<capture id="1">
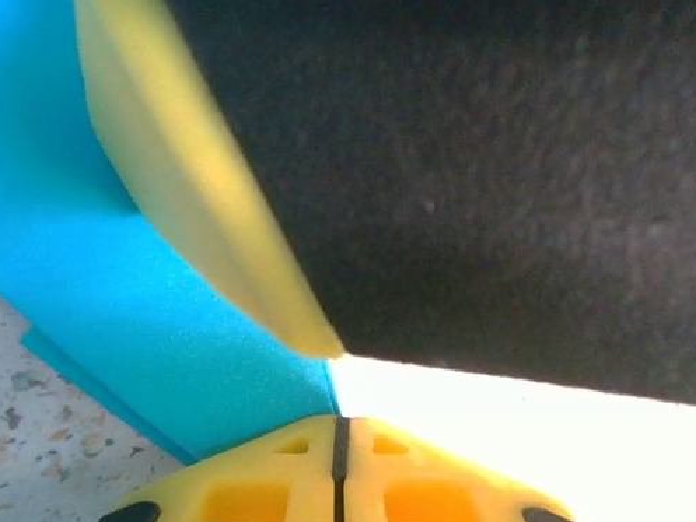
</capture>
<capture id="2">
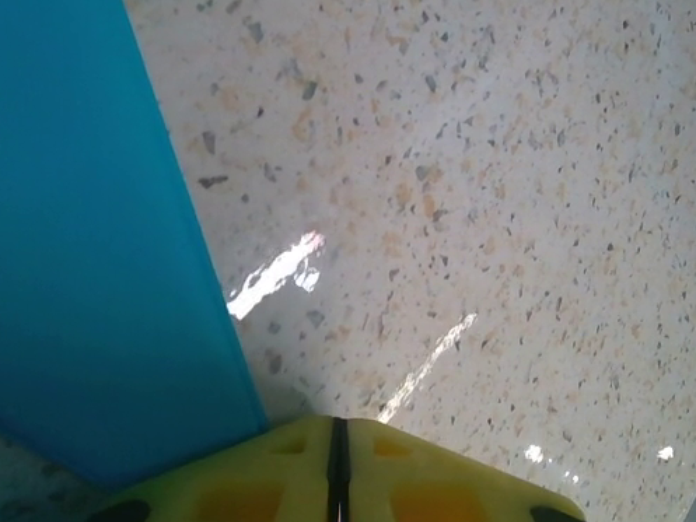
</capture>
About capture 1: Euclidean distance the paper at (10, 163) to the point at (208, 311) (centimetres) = 3
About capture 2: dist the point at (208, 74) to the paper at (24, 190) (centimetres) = 3
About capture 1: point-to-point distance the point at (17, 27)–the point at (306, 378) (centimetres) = 6
